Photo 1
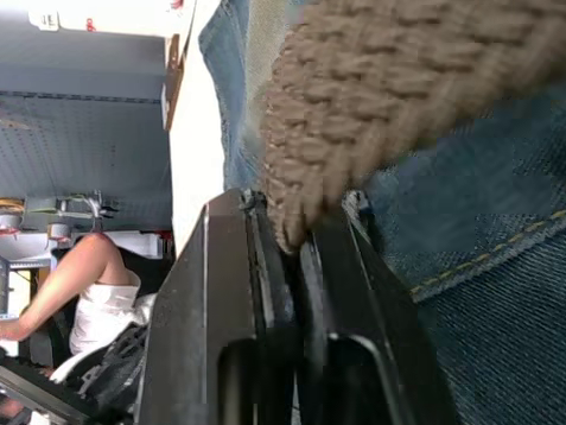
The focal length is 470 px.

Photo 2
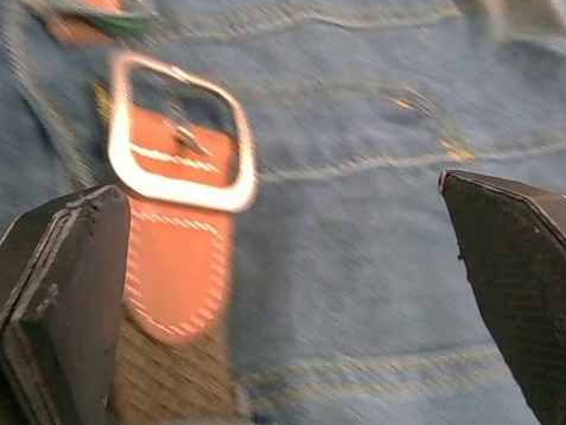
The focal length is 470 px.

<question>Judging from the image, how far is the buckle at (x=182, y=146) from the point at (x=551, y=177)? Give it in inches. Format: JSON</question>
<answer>{"answer_in": 6.2}</answer>
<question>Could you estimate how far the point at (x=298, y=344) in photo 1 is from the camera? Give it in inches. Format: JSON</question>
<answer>{"answer_in": 2.5}</answer>
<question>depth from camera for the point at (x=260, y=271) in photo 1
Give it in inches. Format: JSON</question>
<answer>{"answer_in": 2.6}</answer>
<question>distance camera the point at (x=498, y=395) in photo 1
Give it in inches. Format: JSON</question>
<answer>{"answer_in": 4.5}</answer>
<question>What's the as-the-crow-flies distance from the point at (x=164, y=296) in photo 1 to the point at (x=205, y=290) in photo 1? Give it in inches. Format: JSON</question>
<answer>{"answer_in": 0.3}</answer>
